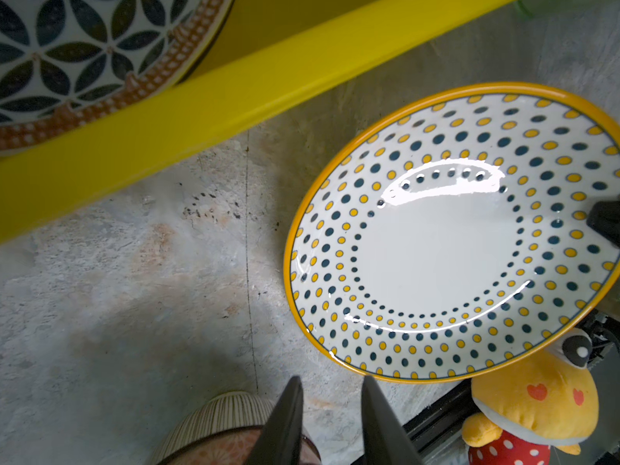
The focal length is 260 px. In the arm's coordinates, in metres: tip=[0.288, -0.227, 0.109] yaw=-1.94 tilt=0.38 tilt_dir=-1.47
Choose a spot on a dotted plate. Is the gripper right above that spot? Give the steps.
Dotted plate: at (446, 259)
Spot straight below the gripper: (288, 292)
Offset right in the picture ≈ 0.125 m
Offset up in the picture ≈ 0.003 m
Picture right, in the arm's axes = (cos(yaw), sin(yaw)) = (cos(-1.94), sin(-1.94)) = (-0.361, -0.933)
Picture up, in the arm's axes = (-sin(yaw), cos(yaw)) = (0.933, -0.361)
Move = offset right × picture right + offset up × picture up = 0.125 × (-0.361, -0.933) + 0.003 × (0.933, -0.361) = (-0.042, -0.118) m
Target = tip + move = (0.288, -0.227) + (-0.042, -0.118) = (0.246, -0.345) m
Distance to move = √((-0.042)² + (-0.118)²) = 0.125 m
Lined up (within 0.02 m)? 0.125 ≥ 0.02, so no
